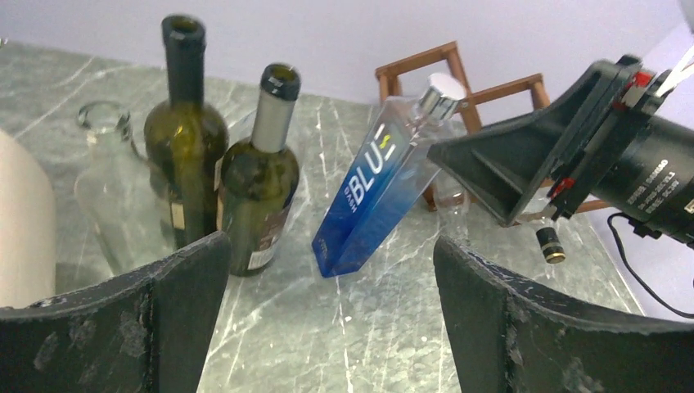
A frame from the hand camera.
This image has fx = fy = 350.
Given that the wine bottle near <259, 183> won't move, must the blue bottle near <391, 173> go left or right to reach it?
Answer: left
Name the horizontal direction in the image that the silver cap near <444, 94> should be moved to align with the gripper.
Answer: left
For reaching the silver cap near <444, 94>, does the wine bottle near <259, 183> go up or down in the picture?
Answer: up
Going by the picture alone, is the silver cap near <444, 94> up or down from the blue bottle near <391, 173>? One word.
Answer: up
